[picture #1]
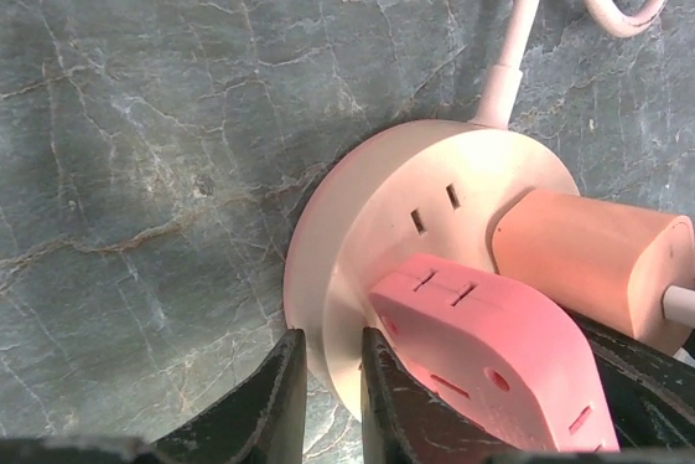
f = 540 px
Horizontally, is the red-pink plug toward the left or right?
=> right
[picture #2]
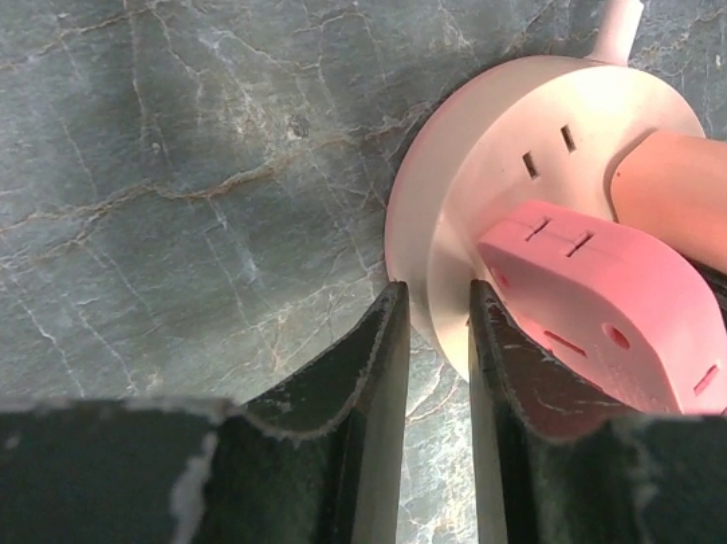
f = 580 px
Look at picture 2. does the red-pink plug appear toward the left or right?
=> right
